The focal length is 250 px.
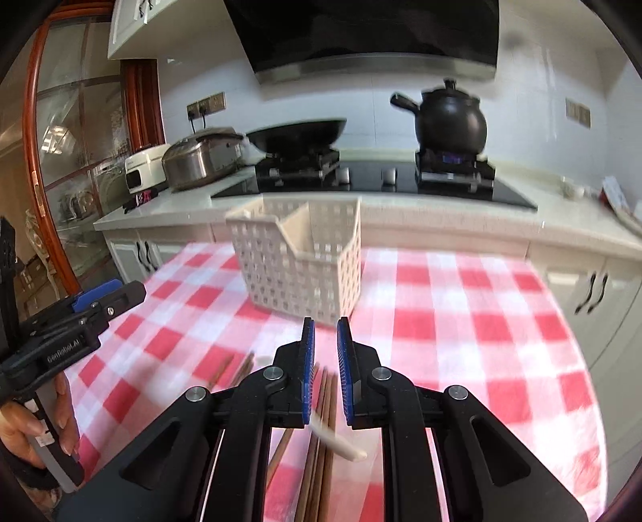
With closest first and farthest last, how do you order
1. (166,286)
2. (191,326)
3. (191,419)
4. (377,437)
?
1. (191,419)
2. (377,437)
3. (191,326)
4. (166,286)

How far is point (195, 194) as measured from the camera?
2.349 feet

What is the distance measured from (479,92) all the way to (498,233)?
72.5cm

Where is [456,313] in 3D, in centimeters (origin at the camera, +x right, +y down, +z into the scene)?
(18.6, 6.6, 30.4)

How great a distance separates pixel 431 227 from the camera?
405 millimetres

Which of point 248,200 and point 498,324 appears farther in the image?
point 248,200

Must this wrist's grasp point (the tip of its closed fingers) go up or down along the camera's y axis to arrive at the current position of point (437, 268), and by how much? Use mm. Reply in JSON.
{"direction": "up", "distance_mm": 32}

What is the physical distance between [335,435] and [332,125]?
2.179ft

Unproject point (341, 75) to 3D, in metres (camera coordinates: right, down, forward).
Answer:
(0.075, -0.744, 0.762)

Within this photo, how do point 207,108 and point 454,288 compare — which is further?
point 207,108

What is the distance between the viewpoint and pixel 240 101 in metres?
0.910

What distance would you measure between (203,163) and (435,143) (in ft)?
2.477

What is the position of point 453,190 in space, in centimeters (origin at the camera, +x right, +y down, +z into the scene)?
(28.9, -16.5, 47.4)

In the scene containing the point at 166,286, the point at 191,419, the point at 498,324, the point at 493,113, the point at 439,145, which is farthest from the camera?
the point at 493,113

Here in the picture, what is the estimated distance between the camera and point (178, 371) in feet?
0.846

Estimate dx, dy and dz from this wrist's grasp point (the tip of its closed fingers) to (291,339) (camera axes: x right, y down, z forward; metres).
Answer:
(-0.041, 0.056, 0.171)

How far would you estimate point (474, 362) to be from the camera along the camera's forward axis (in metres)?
0.232

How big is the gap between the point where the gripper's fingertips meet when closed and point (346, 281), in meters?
0.158

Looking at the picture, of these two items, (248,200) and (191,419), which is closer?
(191,419)

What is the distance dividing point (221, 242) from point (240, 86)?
0.815 m

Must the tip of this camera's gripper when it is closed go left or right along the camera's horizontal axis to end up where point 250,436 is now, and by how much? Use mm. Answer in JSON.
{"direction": "left", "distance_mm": 20}

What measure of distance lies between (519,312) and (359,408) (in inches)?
13.91

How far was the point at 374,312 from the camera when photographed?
12.88 inches

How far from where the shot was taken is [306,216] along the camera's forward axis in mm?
313

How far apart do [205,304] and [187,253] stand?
0.250 m

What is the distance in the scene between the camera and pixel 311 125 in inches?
22.08

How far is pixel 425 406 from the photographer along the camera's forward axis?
0.068 metres
